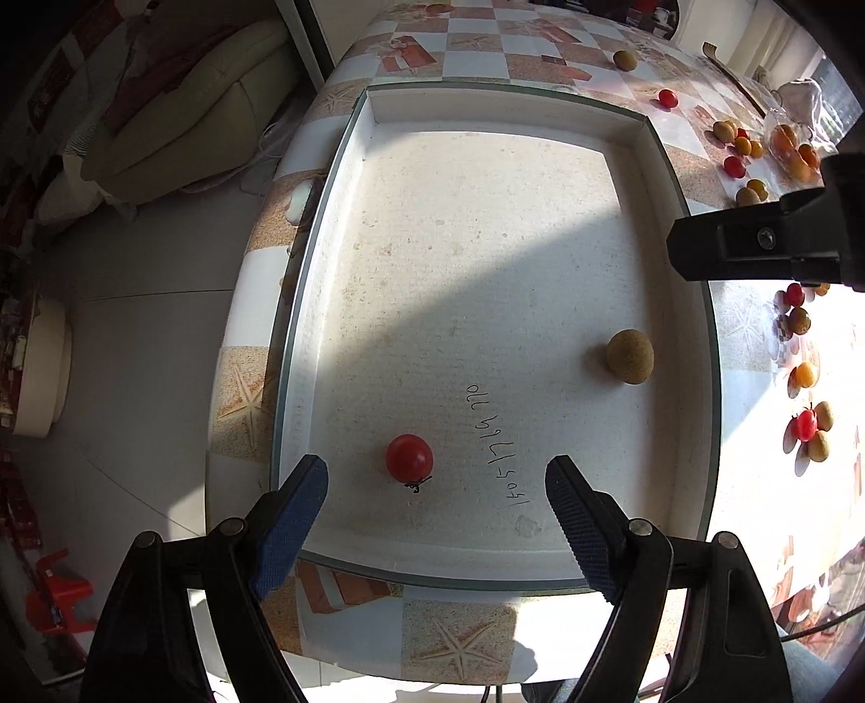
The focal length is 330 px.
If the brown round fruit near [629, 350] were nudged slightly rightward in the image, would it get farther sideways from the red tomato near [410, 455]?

yes

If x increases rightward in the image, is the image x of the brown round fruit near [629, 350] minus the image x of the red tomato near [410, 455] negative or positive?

positive

